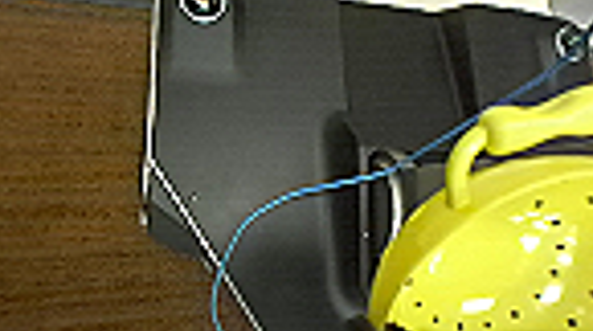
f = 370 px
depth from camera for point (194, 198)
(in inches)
15.4 inches
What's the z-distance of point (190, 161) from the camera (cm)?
40.0 centimeters
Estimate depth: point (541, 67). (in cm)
55.5 centimeters
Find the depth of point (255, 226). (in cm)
39.1 centimeters
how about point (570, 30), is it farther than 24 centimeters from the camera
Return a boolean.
true
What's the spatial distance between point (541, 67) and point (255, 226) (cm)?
49.2 centimeters
